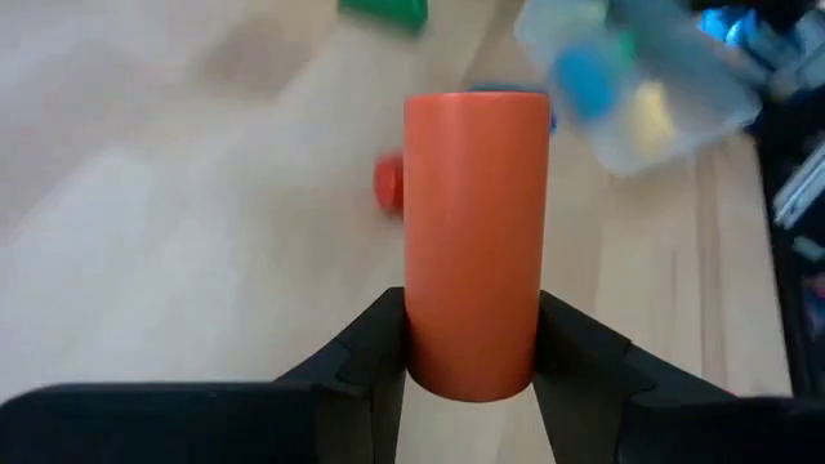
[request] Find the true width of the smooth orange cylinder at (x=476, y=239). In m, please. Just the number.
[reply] 0.027
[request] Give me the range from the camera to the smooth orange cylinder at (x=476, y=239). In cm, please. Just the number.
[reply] 7.6
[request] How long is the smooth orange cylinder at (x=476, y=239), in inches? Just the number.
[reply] 2.3
